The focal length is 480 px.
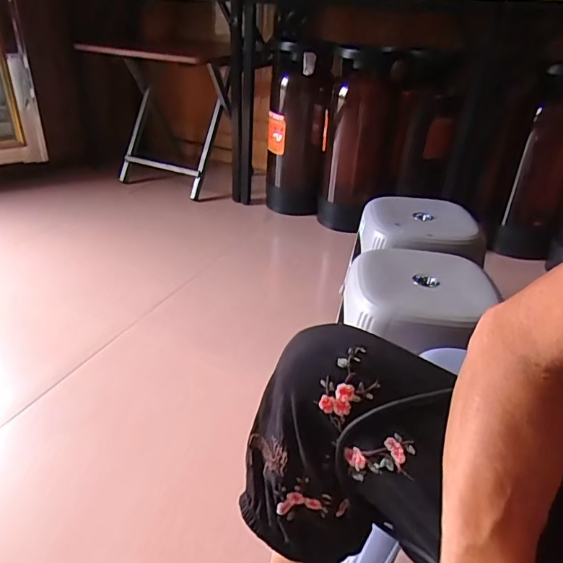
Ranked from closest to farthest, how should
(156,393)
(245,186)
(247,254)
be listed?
(156,393)
(247,254)
(245,186)

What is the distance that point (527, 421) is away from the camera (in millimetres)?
272

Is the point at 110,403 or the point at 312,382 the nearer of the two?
the point at 312,382

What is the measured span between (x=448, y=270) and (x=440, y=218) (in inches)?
11.65

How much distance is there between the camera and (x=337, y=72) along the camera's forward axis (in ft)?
5.489

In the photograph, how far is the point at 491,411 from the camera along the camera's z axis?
0.923ft

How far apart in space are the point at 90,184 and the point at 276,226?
89.9 cm

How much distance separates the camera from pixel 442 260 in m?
0.920

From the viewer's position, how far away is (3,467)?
2.632 ft

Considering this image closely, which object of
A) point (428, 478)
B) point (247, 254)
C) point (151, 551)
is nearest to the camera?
point (428, 478)

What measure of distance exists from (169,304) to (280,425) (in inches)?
35.72

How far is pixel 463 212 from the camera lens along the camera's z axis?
119.8cm

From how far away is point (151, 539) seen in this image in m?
0.744

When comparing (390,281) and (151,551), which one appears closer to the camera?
(151,551)

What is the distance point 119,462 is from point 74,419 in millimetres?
118

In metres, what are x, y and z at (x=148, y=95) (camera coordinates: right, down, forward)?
(-0.591, -0.825, 2.118)

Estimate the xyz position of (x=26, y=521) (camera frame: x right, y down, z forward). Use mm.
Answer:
(-394, 370, 737)

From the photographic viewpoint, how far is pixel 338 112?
174.0cm

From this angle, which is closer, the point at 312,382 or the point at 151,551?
the point at 312,382

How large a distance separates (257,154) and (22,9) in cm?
115.8

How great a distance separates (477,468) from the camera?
0.276m

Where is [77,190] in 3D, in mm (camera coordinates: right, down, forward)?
(-891, -399, 2086)

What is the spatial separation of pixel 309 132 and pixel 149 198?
0.721 meters
